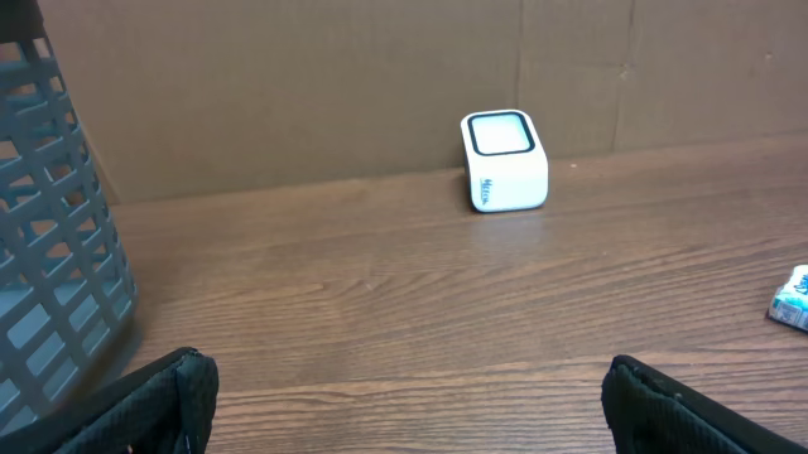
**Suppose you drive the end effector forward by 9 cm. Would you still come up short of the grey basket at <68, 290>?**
yes

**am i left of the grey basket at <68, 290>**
no

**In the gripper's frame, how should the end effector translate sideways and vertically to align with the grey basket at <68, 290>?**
23.0 cm to the left / 8.7 cm down

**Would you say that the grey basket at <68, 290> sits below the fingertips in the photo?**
no

